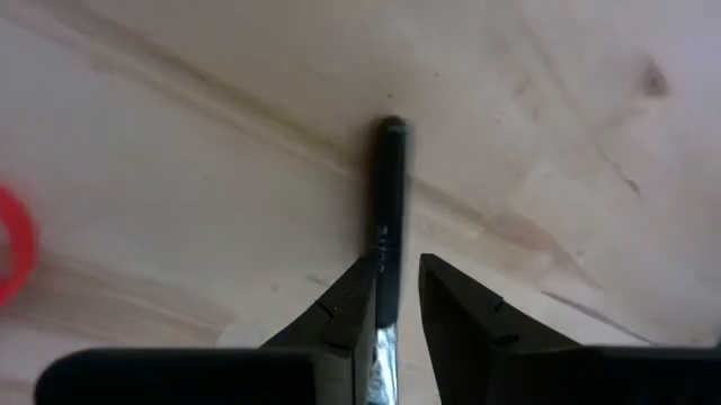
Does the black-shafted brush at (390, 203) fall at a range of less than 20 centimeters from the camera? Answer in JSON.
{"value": true}
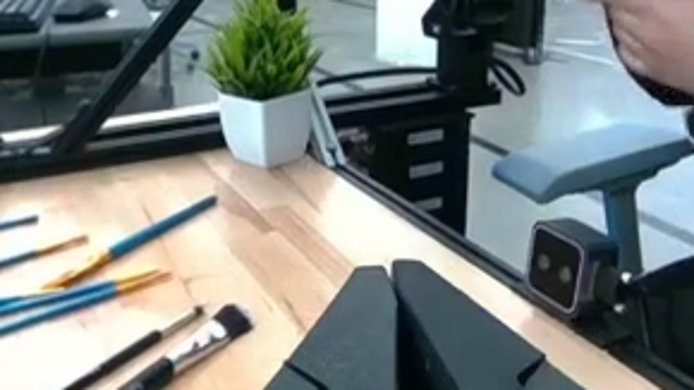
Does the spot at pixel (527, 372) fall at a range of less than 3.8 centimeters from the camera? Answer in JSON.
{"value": false}
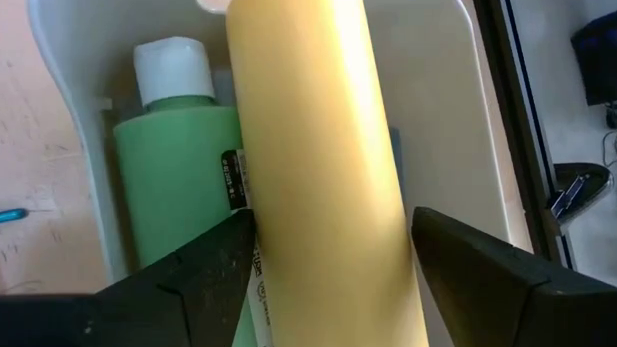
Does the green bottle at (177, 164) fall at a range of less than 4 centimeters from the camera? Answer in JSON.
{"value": false}
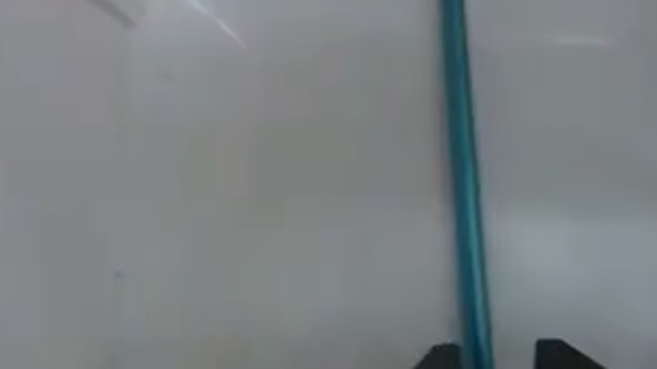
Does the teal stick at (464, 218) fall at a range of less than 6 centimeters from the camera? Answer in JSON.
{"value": false}
